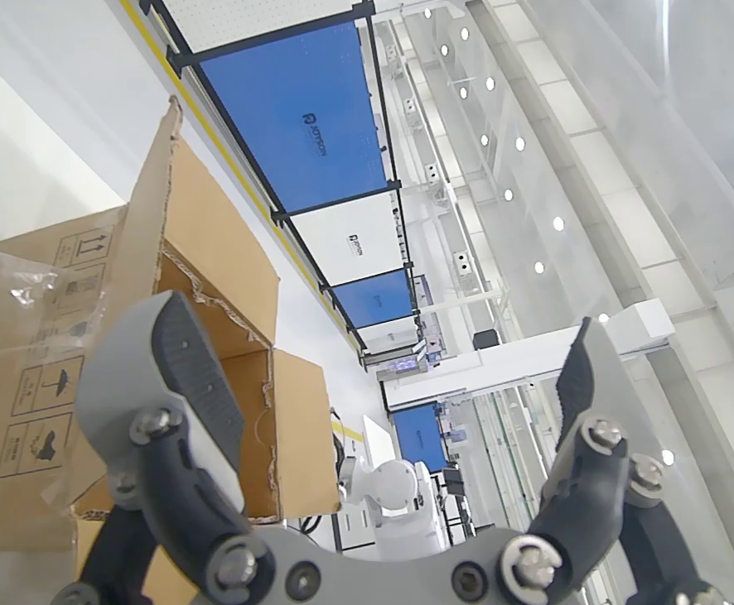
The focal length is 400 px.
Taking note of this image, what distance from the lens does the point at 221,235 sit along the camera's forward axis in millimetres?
482

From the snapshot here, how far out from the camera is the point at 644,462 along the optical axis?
0.078 metres

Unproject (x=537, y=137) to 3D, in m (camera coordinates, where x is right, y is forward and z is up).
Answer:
(2.627, 5.943, 2.553)

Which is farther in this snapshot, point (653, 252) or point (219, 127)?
point (653, 252)

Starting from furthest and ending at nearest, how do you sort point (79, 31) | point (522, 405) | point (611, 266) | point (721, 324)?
point (522, 405), point (611, 266), point (721, 324), point (79, 31)

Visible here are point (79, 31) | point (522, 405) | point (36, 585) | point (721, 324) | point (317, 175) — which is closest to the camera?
point (36, 585)

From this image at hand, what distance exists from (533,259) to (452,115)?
10.244 ft

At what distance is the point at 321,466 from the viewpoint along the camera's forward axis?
60.2 centimetres

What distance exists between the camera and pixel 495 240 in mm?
6943

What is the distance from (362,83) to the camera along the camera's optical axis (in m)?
2.524

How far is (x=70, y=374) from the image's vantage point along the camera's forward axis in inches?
10.12

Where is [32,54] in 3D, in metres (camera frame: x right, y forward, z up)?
(-1.074, 1.239, 0.795)

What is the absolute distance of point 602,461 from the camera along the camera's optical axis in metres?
0.074

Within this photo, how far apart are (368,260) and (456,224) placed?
131.21 inches

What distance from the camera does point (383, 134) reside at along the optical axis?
2926 mm

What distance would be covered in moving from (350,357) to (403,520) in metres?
4.831

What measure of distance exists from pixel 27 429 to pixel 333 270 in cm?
408.0

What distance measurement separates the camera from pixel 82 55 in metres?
1.477

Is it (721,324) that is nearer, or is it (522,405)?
(721,324)

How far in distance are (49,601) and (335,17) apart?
2.592 m

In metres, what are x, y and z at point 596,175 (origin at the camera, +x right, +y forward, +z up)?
(3.031, 5.024, 1.689)

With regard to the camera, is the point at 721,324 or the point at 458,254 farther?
the point at 458,254

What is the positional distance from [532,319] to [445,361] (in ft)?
5.464
